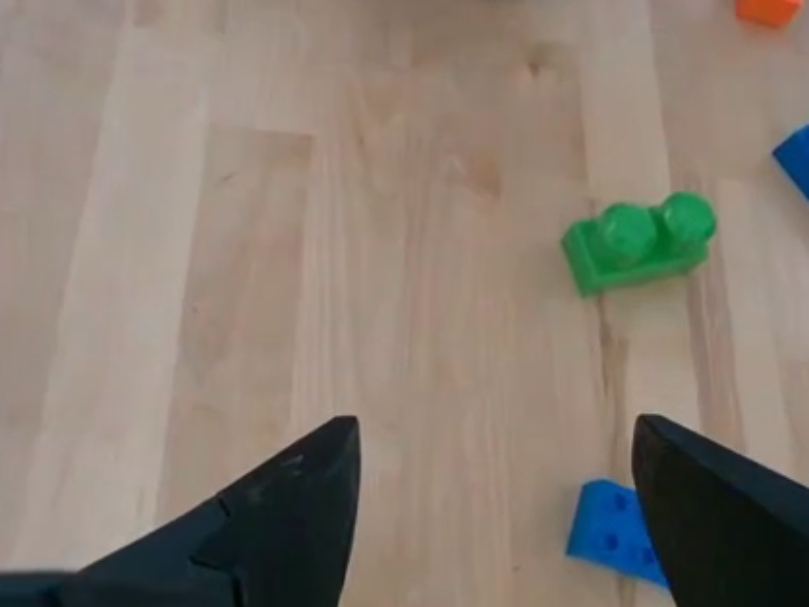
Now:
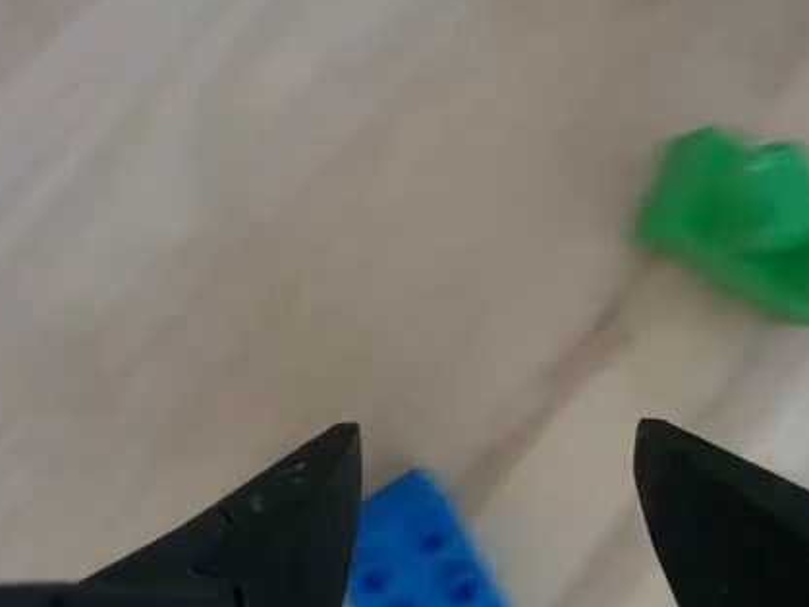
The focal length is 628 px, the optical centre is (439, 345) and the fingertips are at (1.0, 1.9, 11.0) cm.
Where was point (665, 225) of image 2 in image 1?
[590, 280]
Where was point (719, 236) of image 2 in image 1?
[618, 266]
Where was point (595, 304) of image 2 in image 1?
[594, 337]
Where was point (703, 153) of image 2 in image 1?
[580, 237]
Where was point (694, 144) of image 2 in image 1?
[572, 237]
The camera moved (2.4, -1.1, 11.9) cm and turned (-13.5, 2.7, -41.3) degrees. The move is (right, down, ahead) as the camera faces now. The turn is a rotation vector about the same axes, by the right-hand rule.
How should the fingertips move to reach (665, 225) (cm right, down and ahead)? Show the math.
In image 1: (590, 280)
Lens distortion: small
With the camera's turn undone = (590, 280) rotated by (13.5, -2.7, 41.3) degrees = (623, 250)
Shift in x = 623 − 665 = -42 px
Pixels from centre = 623 − 439 = 184 px
Depth = (focal length × move right − pixels from centre × move ahead) / shift = (628 × 2.4 − 184 × 11.9) / (-42) = (1507.2 − 2189.6) / (-42) = -682.4 / (-42) = 16.2 cm
Right of the camera = (x − centre x) × depth / focal length = (665 − 439) × 16.2 / 628 = 5.8 cm
Down from the camera = (y − centre y) × depth / focal length = (225 − 345) × 16.2 / 628 = -3.1 cm
Offset = (right, down, depth) − fingertips = (5.8, -3.1, 16.2) − (1.0, 1.9, 11.0) = (4.8, -5.0, 5.2) cm
Between the fingers? no
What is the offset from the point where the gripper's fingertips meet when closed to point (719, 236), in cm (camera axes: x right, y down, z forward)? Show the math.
In image 1: (618, 266)
Lens distortion: small
With the camera's turn undone = (618, 266) rotated by (13.5, -2.7, 41.3) degrees = (653, 258)
Shift in x = 653 − 719 = -66 px
Pixels from centre = 653 − 439 = 214 px
Depth = (focal length × move right − pixels from centre × move ahead) / shift = (628 × 2.4 − 214 × 11.9) / (-66) = (1507.2 − 2546.6) / (-66) = -1039.4 / (-66) = 15.7 cm
Right of the camera = (x − centre x) × depth / focal length = (719 − 439) × 15.7 / 628 = 7.0 cm
Down from the camera = (y − centre y) × depth / focal length = (236 − 345) × 15.7 / 628 = -2.7 cm
Offset = (right, down, depth) − fingertips = (7.0, -2.7, 15.7) − (1.0, 1.9, 11.0) = (6.0, -4.6, 4.7) cm
Between the fingers? no
